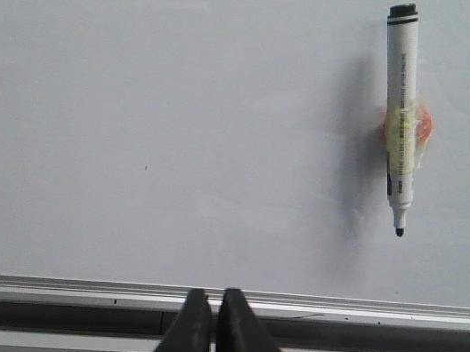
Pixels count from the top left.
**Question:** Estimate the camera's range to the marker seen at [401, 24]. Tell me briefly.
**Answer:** Looks like 230 mm.

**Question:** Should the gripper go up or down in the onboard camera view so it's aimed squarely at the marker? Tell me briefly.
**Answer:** Shift up, then it points at the marker.

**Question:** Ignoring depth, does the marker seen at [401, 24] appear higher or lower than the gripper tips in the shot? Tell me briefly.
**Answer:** The marker seen at [401, 24] is higher in the shot.

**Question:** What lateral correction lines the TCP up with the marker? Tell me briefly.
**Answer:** Best guess: 98 mm right.

